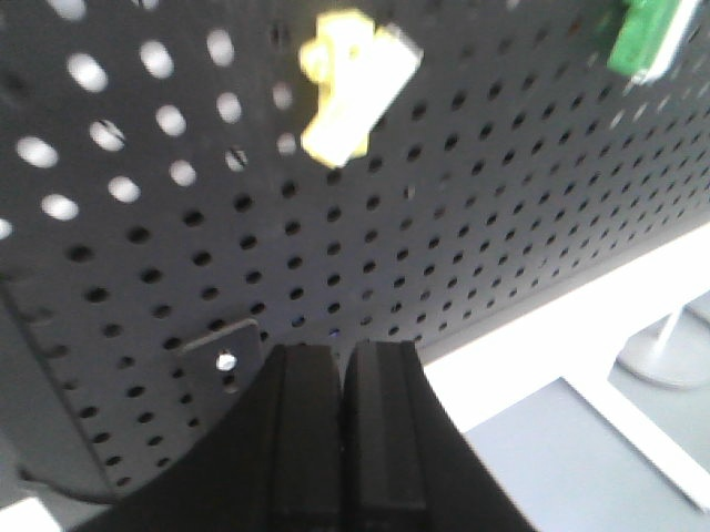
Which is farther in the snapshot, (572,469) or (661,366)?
(661,366)

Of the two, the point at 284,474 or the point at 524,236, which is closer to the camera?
the point at 284,474

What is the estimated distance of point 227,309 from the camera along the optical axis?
0.195 metres

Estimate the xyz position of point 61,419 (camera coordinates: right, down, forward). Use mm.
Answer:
(-94, 59, 186)

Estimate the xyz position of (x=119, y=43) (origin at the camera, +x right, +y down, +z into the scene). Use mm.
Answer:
(-51, -46, 128)

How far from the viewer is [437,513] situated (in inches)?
2.55

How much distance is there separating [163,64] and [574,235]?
23.2 cm

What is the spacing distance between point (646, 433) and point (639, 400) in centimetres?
11.9

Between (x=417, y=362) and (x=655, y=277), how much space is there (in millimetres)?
320

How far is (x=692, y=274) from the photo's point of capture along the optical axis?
1.209 ft

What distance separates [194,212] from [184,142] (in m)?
0.026

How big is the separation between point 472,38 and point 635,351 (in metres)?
1.425

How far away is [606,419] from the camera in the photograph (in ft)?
4.083

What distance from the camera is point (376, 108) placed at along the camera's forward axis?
0.502 ft

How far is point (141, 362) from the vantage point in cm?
18.9

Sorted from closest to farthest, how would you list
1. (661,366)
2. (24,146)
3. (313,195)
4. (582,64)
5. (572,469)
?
(24,146) < (313,195) < (582,64) < (572,469) < (661,366)

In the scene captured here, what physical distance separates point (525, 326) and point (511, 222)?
0.095m

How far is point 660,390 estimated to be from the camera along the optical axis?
1.315 metres

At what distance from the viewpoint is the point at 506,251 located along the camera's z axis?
26.5cm

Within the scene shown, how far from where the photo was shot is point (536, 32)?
0.190m

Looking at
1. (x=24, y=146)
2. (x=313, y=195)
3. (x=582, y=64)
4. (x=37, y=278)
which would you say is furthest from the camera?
(x=582, y=64)

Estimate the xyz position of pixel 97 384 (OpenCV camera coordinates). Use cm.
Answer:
(-8.1, 4.7, 18.4)

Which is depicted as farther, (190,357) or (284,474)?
(190,357)
